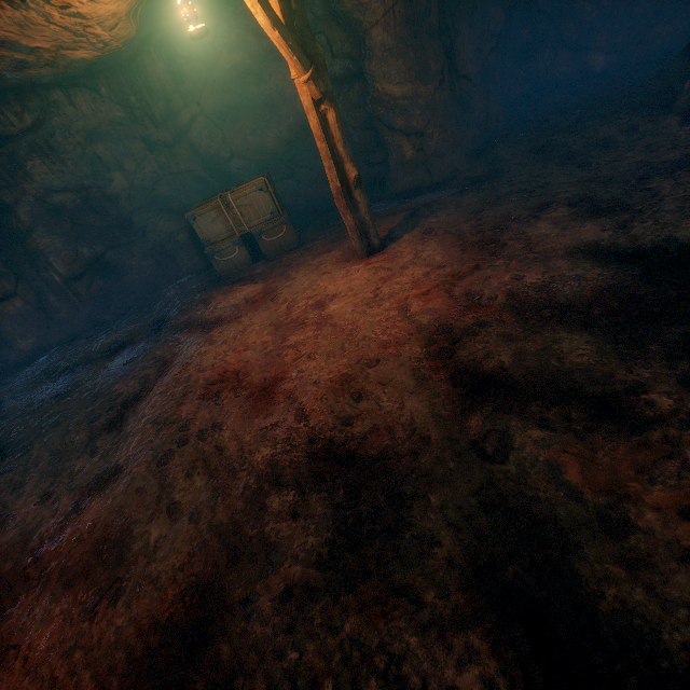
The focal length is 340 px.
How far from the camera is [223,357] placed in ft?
16.5

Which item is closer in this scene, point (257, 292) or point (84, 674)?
point (84, 674)

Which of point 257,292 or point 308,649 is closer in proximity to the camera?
point 308,649

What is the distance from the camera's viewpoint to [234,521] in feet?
9.04

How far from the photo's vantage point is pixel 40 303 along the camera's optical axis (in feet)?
30.6

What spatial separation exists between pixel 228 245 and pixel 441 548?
818 cm

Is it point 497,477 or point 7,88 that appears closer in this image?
point 497,477

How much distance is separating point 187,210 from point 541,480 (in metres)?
12.4

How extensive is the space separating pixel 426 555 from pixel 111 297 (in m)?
11.7

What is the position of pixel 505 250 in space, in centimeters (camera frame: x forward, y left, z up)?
(477, -222, 131)

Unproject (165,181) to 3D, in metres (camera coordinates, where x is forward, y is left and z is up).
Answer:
(11.09, 5.77, 5.25)

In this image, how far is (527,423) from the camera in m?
2.54

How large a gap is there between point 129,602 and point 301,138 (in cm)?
1146

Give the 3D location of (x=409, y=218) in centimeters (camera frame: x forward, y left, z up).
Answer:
(731, -136, 268)

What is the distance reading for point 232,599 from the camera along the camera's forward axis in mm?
2293

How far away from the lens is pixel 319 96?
4973mm

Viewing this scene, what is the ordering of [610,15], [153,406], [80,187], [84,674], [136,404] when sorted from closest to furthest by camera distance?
1. [84,674]
2. [153,406]
3. [136,404]
4. [80,187]
5. [610,15]

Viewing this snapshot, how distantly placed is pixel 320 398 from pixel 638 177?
565 centimetres

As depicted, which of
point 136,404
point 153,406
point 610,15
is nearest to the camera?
point 153,406

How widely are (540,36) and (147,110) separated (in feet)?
44.7

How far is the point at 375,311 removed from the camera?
15.3ft

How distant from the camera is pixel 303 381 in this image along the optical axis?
3.90 meters

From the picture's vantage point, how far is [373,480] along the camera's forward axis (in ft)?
8.77
